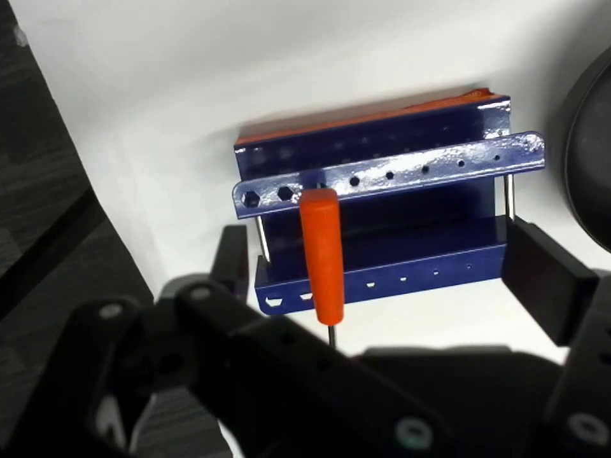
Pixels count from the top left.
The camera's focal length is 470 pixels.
### What depth would a depth sensor at the camera report for the point at (266, 350)?
Roughly 85 mm

### What depth would a depth sensor at the camera report for the point at (178, 117)?
Roughly 346 mm

### What depth would a depth sensor at the camera report for the point at (165, 82)?
Roughly 339 mm

